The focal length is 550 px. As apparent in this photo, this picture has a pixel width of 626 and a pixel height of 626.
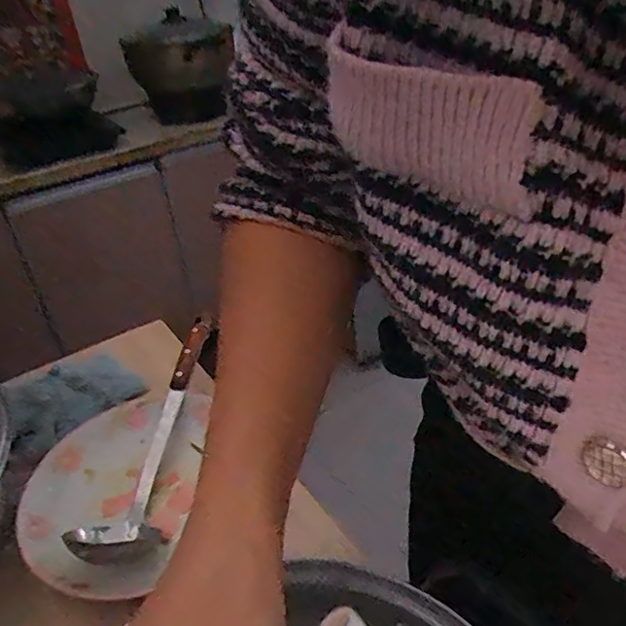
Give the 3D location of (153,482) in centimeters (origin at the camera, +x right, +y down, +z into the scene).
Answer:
(-13.6, 14.5, 47.1)

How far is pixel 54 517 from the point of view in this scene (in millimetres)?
448

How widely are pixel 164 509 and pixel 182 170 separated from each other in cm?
43.8

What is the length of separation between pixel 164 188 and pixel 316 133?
18.89 inches

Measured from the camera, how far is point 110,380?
1.893 ft

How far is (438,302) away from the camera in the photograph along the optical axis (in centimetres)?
19.9

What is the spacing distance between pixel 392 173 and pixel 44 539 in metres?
0.392

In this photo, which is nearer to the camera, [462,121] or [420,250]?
[462,121]

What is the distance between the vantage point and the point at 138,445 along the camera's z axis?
20.79 inches

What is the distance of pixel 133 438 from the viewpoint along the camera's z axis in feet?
1.730

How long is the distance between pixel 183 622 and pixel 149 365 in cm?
53.5

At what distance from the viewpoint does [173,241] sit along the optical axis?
0.739 meters

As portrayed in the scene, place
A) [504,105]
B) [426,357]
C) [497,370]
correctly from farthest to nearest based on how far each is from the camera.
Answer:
[426,357] > [497,370] > [504,105]

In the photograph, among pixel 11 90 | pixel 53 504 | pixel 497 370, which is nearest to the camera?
pixel 497 370

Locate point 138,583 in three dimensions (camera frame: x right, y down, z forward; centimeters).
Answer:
(-12.9, 20.0, 40.8)

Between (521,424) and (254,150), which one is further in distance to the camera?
(254,150)

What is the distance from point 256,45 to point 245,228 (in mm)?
91

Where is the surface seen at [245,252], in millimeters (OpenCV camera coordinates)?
(-37, -33, 300)

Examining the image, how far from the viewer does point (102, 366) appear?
1.940 ft

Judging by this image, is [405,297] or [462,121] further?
[405,297]

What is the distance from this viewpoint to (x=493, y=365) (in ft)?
0.630

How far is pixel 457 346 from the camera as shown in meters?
0.198

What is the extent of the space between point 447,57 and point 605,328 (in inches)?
4.16
